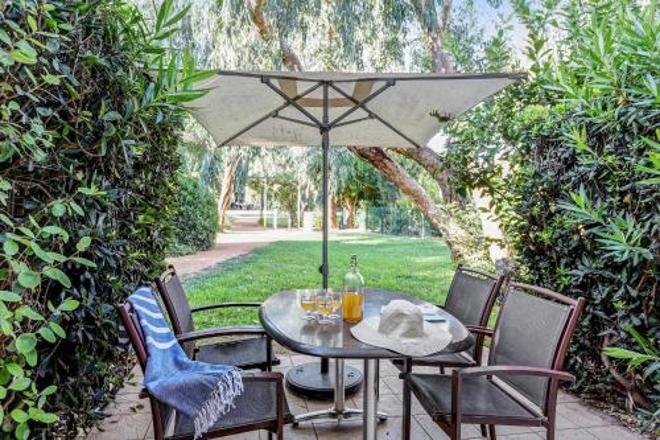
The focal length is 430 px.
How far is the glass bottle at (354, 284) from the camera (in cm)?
210.9
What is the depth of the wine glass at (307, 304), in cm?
210.2
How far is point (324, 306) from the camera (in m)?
2.039
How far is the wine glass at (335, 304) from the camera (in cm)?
209.8
